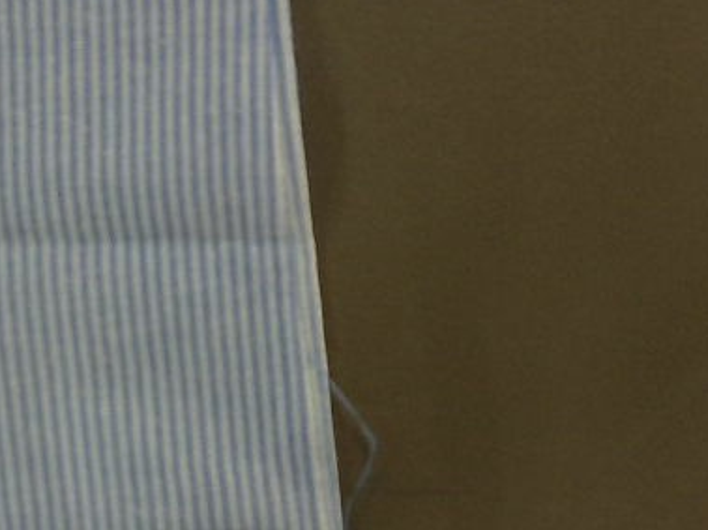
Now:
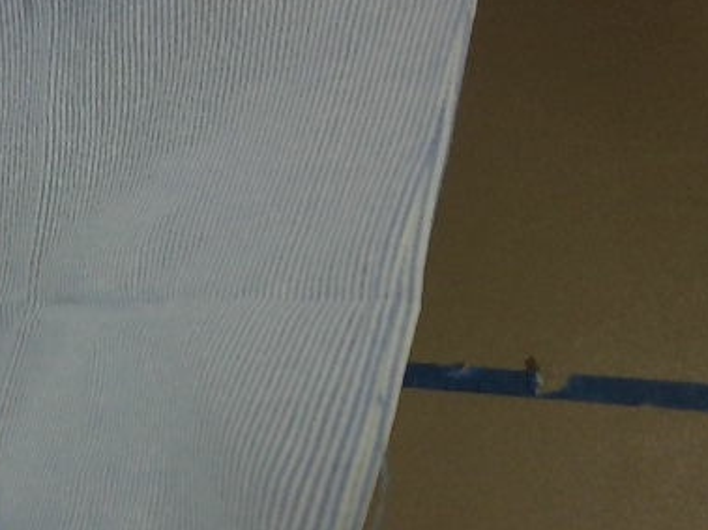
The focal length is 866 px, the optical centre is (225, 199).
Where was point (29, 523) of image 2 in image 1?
out of view
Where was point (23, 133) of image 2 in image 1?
out of view
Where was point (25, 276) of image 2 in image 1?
out of view
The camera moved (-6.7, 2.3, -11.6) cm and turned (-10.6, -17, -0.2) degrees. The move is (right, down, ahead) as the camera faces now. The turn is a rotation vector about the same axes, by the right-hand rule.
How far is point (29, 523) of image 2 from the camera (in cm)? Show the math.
Match in image 1: out of view, so can't triangulate
Estimated depth ~ 26.4 cm
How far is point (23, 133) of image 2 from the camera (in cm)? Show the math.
Match in image 1: out of view, so can't triangulate
Estimated depth ~ 29.6 cm
